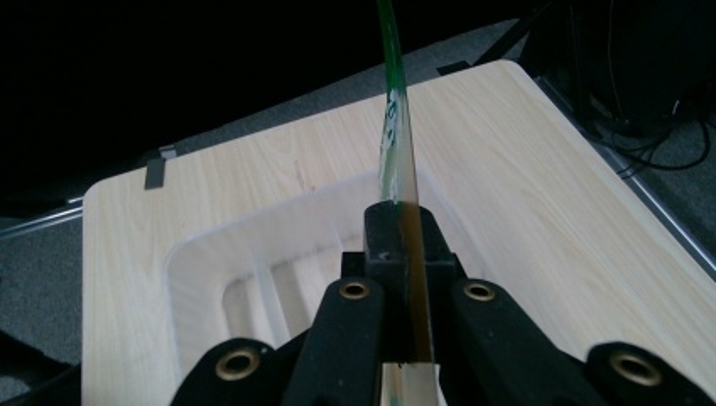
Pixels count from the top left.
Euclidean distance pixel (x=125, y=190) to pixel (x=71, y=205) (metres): 0.964
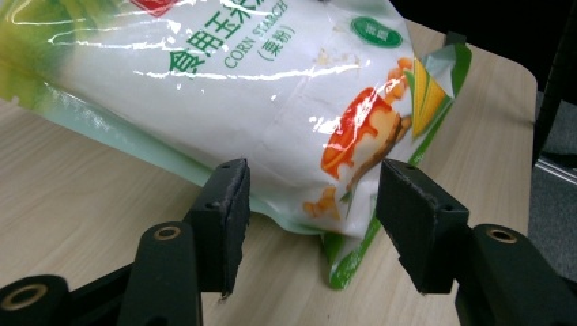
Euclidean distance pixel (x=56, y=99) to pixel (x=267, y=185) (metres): 0.087
